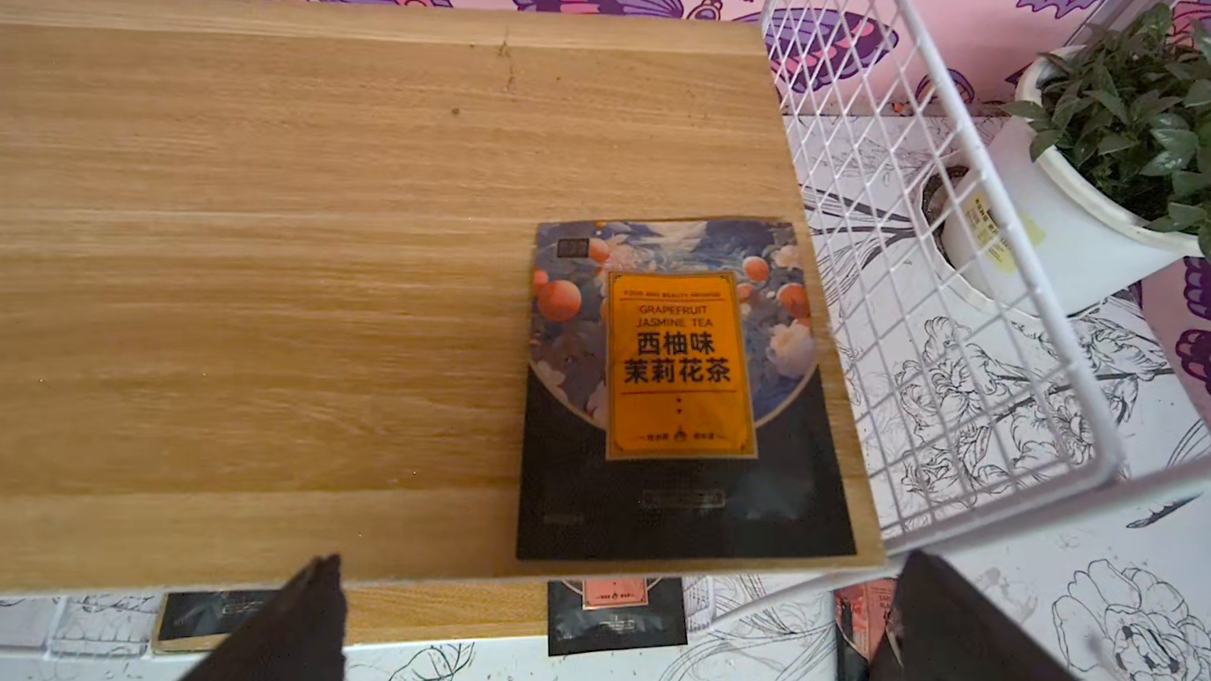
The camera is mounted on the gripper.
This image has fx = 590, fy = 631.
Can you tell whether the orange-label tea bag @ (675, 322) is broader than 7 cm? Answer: no
